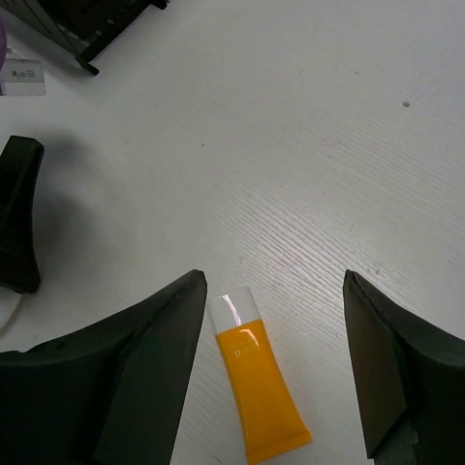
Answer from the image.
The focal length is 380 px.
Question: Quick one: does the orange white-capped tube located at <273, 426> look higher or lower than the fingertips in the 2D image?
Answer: Lower

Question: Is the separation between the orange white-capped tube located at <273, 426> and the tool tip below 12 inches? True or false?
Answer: True

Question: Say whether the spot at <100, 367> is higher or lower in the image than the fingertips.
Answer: Lower

